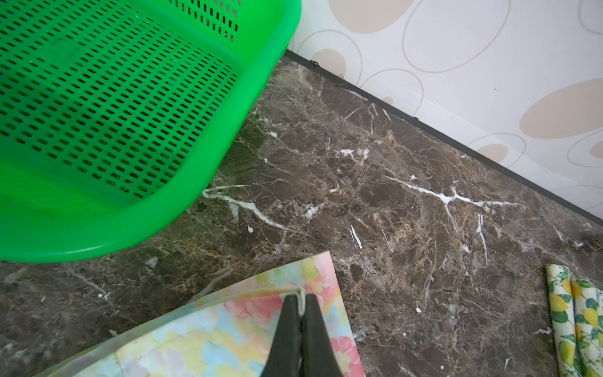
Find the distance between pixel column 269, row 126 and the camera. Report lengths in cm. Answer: 24.8 cm
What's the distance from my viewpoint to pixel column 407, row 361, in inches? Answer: 8.6 in
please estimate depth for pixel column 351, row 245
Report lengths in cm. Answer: 23.7 cm
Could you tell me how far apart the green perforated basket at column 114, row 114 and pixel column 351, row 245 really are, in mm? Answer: 262 mm
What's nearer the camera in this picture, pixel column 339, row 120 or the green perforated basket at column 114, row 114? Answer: the green perforated basket at column 114, row 114
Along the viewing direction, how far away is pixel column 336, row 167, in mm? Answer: 261 mm
